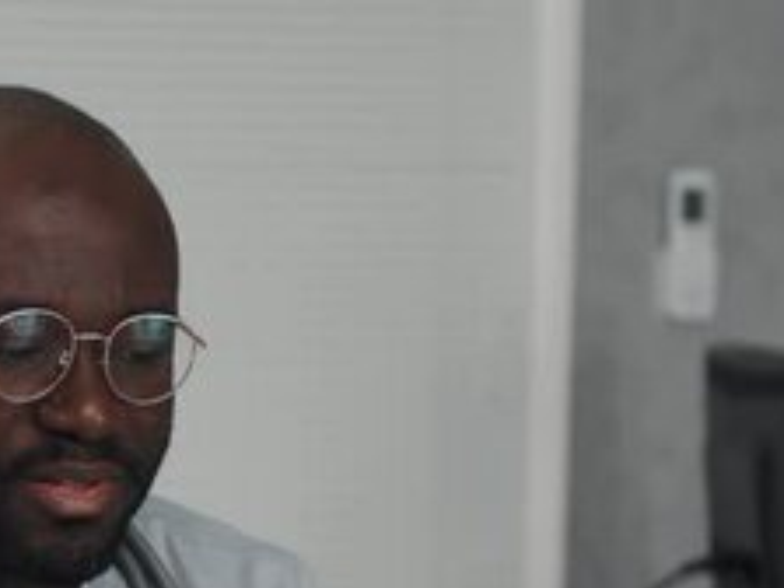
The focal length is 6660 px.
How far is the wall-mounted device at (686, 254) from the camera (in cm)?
520.6
